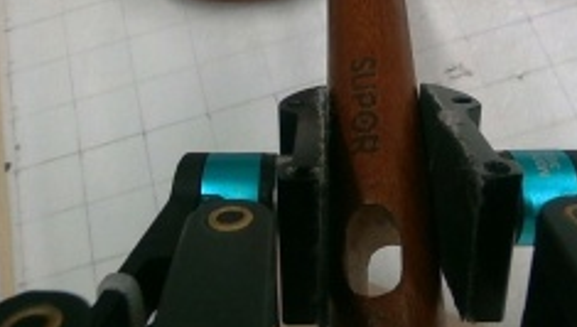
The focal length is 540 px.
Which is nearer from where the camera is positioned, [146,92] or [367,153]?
[367,153]

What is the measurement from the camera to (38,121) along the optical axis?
7.83 inches

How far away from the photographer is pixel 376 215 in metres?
0.09

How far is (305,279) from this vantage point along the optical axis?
78 millimetres

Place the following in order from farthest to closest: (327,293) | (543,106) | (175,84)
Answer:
(175,84) → (543,106) → (327,293)

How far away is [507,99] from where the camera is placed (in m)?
0.18

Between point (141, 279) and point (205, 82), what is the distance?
0.439 feet

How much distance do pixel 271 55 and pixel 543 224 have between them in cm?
14.1

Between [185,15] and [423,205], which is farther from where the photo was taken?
[185,15]

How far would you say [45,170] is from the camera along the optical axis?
0.19 m

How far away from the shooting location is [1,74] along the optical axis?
0.21 metres

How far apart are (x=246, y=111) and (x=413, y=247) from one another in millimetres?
114

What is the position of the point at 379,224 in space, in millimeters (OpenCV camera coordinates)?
(15, 10, 87)

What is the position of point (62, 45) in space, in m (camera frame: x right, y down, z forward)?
(-0.086, -0.045, 0.206)

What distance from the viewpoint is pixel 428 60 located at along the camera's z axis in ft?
0.60

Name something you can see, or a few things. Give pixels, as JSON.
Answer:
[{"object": "dark wooden handle", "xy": [369, 3]}]

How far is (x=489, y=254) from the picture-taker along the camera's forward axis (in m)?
0.07

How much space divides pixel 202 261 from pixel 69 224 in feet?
0.46
